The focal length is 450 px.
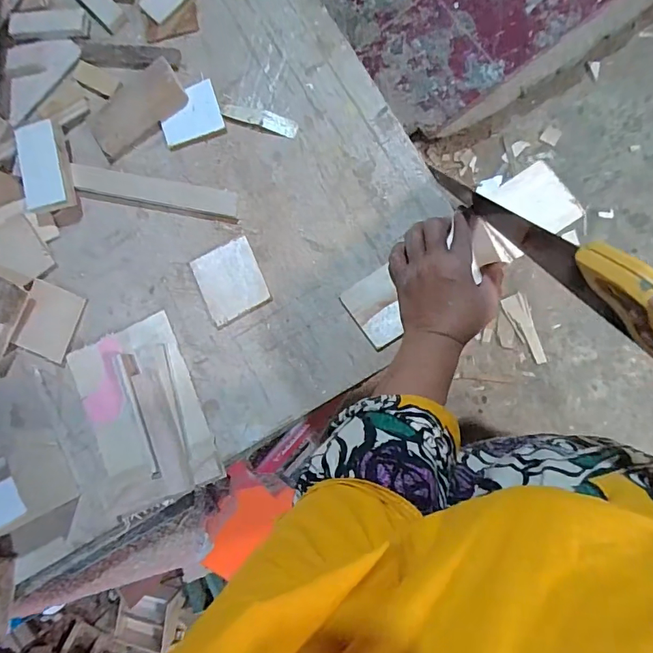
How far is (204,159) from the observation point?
53.1 centimetres

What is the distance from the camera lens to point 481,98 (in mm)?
1051

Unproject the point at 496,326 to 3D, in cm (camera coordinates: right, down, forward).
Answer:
(43.7, 0.1, 114.1)

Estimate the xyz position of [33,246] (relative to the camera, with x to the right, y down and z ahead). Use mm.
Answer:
(-359, -99, 546)

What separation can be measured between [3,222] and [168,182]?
0.217 m

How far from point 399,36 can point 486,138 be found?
0.329 meters

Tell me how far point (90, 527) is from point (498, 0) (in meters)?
1.305

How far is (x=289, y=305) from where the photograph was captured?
50.9 centimetres

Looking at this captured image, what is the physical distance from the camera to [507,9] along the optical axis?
1.028 meters

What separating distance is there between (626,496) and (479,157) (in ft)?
3.428

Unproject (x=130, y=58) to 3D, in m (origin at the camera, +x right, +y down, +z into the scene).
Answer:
(-0.238, -0.325, 0.540)

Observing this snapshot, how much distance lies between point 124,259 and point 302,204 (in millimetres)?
227

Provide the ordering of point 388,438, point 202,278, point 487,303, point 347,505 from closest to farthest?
1. point 347,505
2. point 388,438
3. point 487,303
4. point 202,278

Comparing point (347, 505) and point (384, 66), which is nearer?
point (347, 505)

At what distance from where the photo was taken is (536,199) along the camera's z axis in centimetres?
47.3

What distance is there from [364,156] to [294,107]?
103 mm

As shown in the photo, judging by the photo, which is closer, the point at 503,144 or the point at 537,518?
the point at 537,518

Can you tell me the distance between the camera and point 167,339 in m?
0.524

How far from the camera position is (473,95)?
1.048m

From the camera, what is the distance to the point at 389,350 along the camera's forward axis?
489 millimetres

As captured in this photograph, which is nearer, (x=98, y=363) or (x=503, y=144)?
(x=98, y=363)

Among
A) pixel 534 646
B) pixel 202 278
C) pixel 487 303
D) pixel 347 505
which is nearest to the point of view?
pixel 534 646

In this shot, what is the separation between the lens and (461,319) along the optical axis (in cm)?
42.9
